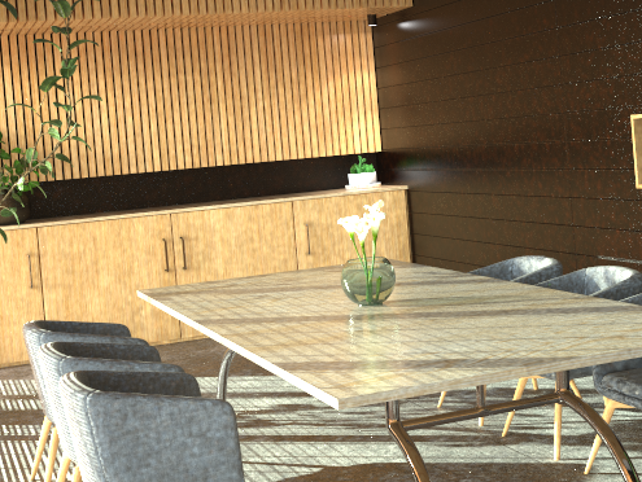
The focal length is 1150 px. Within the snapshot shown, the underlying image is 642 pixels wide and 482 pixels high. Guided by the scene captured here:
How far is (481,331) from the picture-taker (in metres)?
5.10

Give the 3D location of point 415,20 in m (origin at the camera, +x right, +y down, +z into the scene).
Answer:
(0.93, -2.18, 11.18)

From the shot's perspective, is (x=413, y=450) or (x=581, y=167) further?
(x=581, y=167)

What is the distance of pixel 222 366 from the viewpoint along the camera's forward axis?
757 cm

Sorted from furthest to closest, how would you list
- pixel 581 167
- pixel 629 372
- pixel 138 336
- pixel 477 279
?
1. pixel 138 336
2. pixel 581 167
3. pixel 477 279
4. pixel 629 372

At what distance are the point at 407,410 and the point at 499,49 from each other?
3488 millimetres

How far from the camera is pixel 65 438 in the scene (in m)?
5.54

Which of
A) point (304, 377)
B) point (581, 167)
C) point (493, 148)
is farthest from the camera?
point (493, 148)

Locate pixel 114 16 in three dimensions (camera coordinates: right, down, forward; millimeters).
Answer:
(-1845, -2015, 10260)

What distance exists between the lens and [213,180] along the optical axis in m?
12.0

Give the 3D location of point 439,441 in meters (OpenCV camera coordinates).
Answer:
(0.70, 1.17, 6.86)

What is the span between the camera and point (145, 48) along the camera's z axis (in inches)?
453

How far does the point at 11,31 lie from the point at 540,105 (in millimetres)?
5086

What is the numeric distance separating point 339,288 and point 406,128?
5.02 meters

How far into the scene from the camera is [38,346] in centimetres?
627

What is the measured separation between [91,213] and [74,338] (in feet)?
18.0

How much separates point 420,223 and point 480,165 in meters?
1.55

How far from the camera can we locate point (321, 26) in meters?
12.1

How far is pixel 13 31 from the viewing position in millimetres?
10735

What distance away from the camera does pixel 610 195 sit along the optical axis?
8.32 meters

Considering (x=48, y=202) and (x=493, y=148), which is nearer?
(x=493, y=148)

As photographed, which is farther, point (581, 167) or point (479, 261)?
point (479, 261)

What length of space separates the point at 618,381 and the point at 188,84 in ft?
22.7
